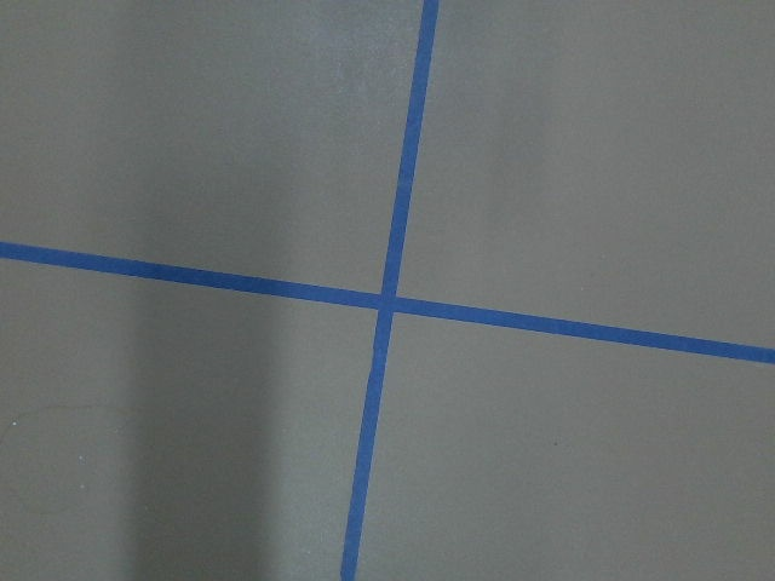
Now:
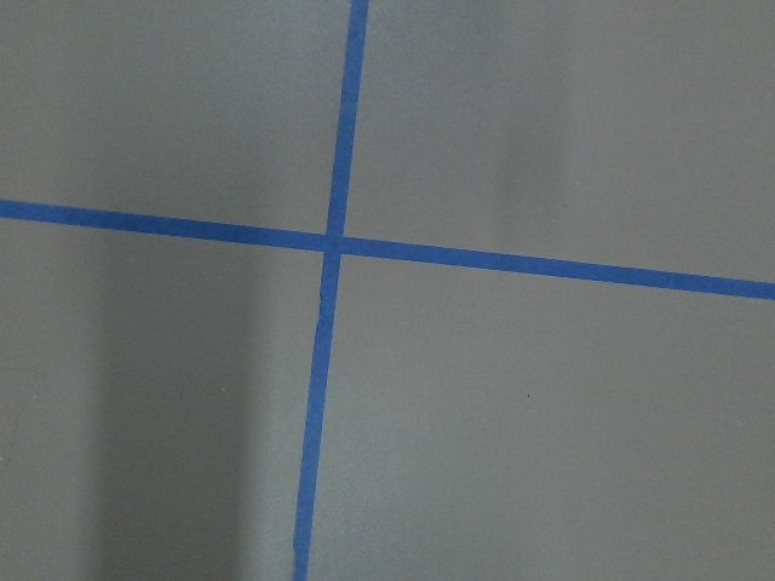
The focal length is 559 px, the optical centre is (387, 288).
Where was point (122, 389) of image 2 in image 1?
[194, 427]
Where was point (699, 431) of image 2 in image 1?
[706, 479]
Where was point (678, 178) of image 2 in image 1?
[691, 253]
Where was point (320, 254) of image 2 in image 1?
[374, 312]
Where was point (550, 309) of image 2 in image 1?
[576, 366]
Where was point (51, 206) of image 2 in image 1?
[140, 262]
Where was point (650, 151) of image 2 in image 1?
[667, 230]
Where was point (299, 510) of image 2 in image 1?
[347, 541]
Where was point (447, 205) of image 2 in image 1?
[488, 271]
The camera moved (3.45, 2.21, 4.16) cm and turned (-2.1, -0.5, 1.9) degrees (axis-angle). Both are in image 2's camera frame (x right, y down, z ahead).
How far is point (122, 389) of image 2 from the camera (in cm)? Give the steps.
Match in image 1: (194, 427)
Lens distortion: small
Without the rotation = (194, 427) rotated by (2.1, 0.5, -1.9) degrees = (205, 411)
Parallax in x = 205 - 122 = 83 px
Pixels from centre = 205 - 387 = -182 px
Depth = (focal length * move right - pixels from centre * move ahead) / parallax = (559 * 3.45 - (-182) * 4.16) / 83 = (1928.55 - (-757.12)) / 83 = 2685.67 / 83 = 32.4 cm
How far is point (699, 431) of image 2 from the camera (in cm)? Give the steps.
Match in image 1: (706, 479)
Lens distortion: small
Without the rotation = (706, 479) rotated by (2.1, 0.5, -1.9) degrees = (715, 447)
Parallax in x = 715 - 699 = 16 px
Pixels from centre = 715 - 387 = 328 px
Depth = (focal length * move right - pixels from centre * move ahead) / parallax = (559 * 3.45 - 328 * 4.16) / 16 = (1928.55 - 1364.48) / 16 = 564.07 / 16 = 35.3 cm
